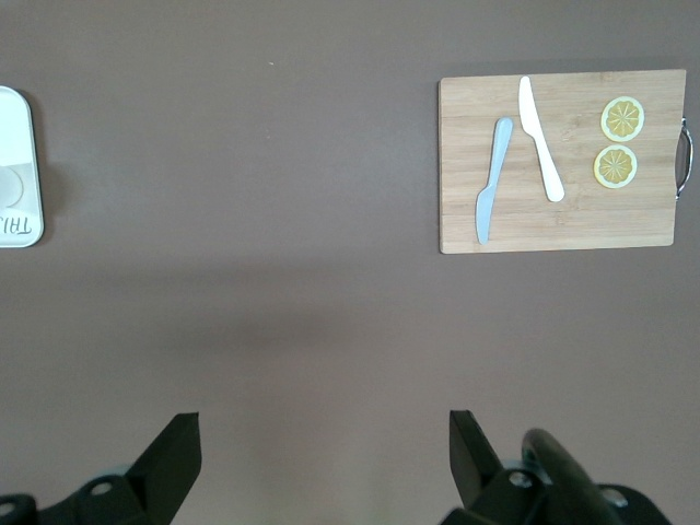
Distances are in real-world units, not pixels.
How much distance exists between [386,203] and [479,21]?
27.5 centimetres

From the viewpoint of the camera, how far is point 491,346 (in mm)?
632

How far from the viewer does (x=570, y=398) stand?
64.4cm

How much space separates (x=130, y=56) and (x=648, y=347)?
33.71 inches

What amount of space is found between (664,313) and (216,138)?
0.702m

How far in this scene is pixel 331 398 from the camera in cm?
64.4

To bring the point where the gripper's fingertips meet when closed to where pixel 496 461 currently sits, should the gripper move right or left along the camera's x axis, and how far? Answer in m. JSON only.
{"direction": "right", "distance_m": 0.049}

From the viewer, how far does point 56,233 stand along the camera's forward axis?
60.8cm

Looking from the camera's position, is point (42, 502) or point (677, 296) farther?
point (42, 502)

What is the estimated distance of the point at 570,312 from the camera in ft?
2.049

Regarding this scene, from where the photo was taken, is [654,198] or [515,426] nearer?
[654,198]

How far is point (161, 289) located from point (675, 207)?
29.44 inches

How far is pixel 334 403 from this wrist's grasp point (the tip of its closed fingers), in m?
0.505

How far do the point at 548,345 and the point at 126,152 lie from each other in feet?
2.212

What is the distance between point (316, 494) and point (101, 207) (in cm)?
54.5

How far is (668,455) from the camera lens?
2.157 feet

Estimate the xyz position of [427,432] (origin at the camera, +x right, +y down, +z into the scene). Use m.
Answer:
(0.115, 0.260, 0.652)

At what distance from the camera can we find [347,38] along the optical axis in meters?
0.571

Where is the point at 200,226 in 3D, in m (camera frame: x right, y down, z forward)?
(-0.218, -0.054, 0.607)

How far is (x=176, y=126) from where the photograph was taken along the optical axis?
58.7 cm

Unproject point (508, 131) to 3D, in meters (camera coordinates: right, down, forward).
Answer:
(0.212, -0.181, 0.574)

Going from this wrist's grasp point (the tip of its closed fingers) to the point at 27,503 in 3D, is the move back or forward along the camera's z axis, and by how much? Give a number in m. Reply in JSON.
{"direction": "back", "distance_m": 0.066}

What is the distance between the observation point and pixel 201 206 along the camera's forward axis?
603mm

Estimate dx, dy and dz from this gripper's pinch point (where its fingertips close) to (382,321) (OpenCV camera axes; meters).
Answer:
(0.055, 0.024, 0.463)

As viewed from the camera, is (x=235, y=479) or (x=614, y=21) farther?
(x=235, y=479)
